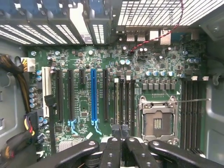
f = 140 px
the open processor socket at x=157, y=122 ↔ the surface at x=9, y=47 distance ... 27.6 centimetres
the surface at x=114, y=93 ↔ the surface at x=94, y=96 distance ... 3.6 centimetres
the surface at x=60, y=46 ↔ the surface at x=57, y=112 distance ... 11.6 centimetres
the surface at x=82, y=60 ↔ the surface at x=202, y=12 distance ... 18.8 centimetres
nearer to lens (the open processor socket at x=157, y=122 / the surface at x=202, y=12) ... The surface at x=202, y=12
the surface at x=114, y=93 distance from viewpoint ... 25.1 centimetres
